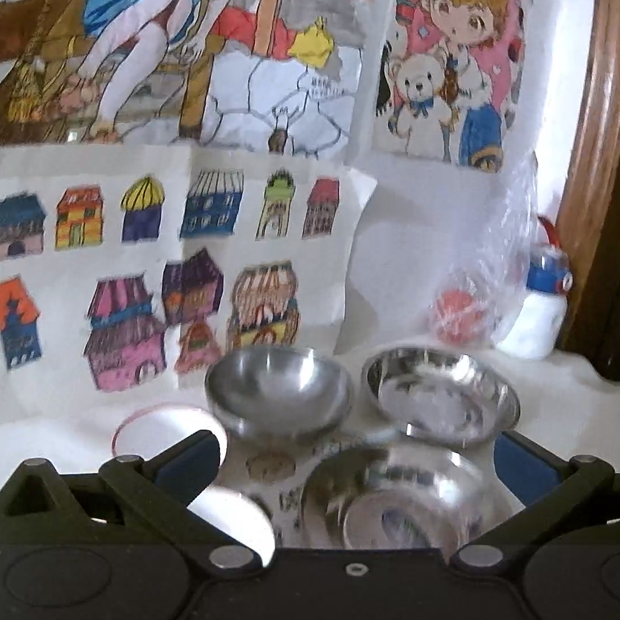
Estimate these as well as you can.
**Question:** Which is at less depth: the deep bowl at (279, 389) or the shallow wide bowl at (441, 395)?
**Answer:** the deep bowl

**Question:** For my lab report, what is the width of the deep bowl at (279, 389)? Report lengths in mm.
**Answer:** 123 millimeters

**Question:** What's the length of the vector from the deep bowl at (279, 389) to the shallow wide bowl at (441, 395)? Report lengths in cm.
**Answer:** 17.5 centimeters

